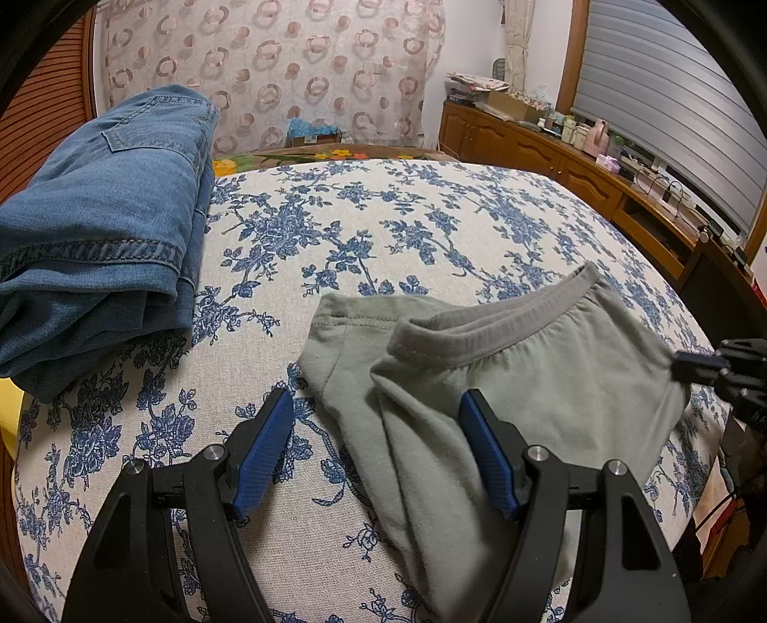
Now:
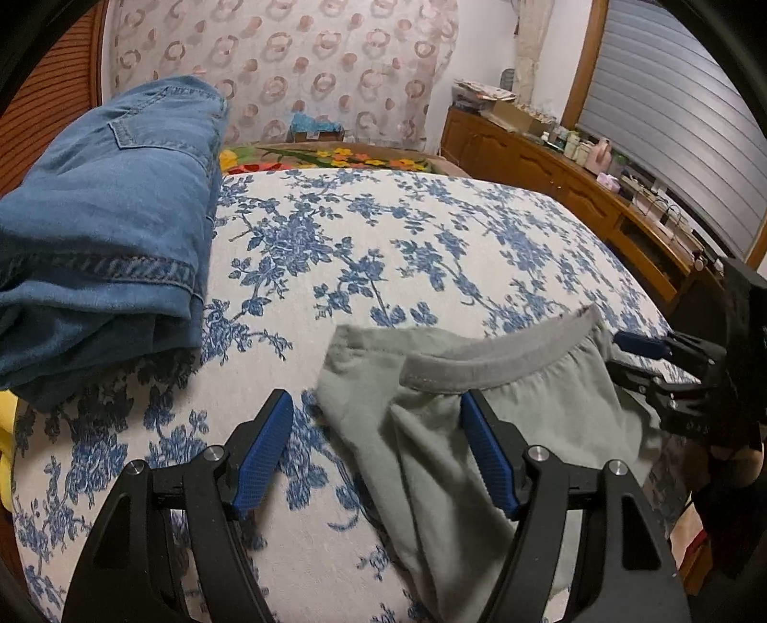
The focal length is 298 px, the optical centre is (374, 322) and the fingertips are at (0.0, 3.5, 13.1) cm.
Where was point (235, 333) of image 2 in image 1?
[224, 315]
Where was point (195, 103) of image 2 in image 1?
[183, 109]
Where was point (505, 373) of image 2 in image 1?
[498, 340]
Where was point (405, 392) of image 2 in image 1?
[392, 362]
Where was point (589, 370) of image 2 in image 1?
[590, 327]
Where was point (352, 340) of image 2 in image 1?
[336, 309]
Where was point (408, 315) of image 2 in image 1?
[397, 288]
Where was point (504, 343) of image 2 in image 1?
[497, 308]
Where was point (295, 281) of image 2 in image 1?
[284, 264]
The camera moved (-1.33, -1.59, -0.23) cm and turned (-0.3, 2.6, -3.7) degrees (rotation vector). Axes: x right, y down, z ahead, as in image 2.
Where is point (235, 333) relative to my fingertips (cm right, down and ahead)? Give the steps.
Same point in image 1: (224, 315)
Lens distortion: too large to triangulate
Estimated depth ≈ 14.6 cm
Right of the camera ≈ -7.4 cm
Down from the camera ≈ 0.6 cm
Offset = (right, down, depth) − fingertips = (-7.4, 0.6, 14.6) − (0.0, 3.5, 13.1) = (-7.4, -2.9, 1.5) cm
If I closed now, would that point be between the fingertips? no
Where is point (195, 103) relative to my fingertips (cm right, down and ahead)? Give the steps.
Same point in image 1: (183, 109)
Lens distortion: too large to triangulate
Estimated depth ≈ 15.4 cm
Right of the camera ≈ -14.2 cm
Down from the camera ≈ -17.3 cm
Offset = (right, down, depth) − fingertips = (-14.2, -17.3, 15.4) − (0.0, 3.5, 13.1) = (-14.2, -20.8, 2.3) cm
If I closed now, would that point be between the fingertips? no
